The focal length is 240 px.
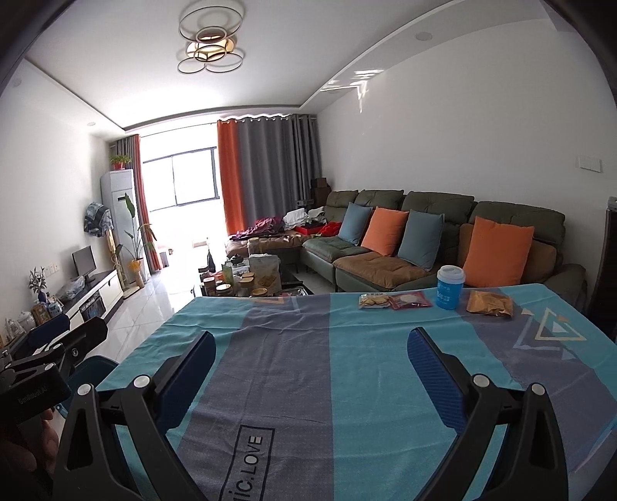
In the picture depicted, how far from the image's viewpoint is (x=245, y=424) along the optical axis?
21.6cm

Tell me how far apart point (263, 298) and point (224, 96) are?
10.629 feet

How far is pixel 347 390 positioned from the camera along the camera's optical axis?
0.867ft

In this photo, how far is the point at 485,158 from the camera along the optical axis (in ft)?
4.156

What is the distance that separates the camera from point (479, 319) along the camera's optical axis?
356 millimetres

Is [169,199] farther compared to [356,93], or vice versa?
[169,199]

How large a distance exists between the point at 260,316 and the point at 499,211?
1.580m

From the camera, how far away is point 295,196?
12.933ft

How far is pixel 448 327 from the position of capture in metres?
0.354

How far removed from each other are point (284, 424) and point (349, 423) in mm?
72

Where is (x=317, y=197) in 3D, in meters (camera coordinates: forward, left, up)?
(3.707, -0.116, 1.120)

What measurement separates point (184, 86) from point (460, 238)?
315.8 cm

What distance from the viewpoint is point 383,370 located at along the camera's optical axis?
0.289 metres

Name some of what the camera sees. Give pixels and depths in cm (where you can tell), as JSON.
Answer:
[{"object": "ring-shaped ceiling lamp", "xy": [210, 46]}, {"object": "red-edged wrapper", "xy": [410, 300], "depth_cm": 45.6}, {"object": "crumpled yellow-brown wrapper", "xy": [490, 303], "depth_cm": 37.2}, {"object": "clear cracker packet", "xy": [373, 301]}, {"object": "white lid", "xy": [450, 273], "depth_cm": 39.9}, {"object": "dark green sectional sofa", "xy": [440, 208]}]

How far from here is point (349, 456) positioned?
0.566 ft

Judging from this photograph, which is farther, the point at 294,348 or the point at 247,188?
the point at 247,188

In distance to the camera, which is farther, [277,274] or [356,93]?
[356,93]

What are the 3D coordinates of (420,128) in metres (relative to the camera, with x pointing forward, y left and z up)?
(1.791, -1.040, 1.320)
